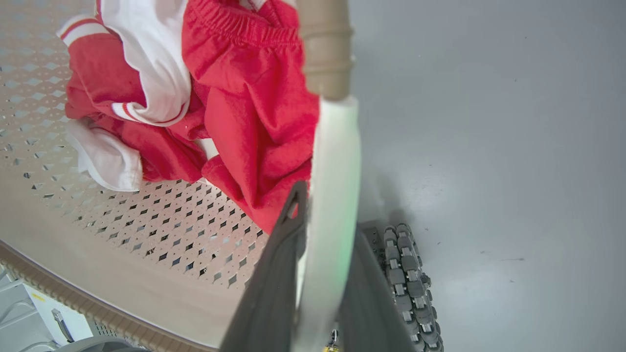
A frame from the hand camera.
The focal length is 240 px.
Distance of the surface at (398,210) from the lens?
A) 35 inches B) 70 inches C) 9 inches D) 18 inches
D) 18 inches
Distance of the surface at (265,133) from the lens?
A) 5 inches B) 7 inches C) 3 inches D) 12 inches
B) 7 inches
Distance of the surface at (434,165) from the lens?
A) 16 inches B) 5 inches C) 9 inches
A) 16 inches
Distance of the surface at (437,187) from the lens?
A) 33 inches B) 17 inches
B) 17 inches
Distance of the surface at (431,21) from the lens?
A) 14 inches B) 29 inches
A) 14 inches
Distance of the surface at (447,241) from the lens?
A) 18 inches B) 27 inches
A) 18 inches
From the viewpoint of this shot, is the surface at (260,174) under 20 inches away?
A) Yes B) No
A) Yes
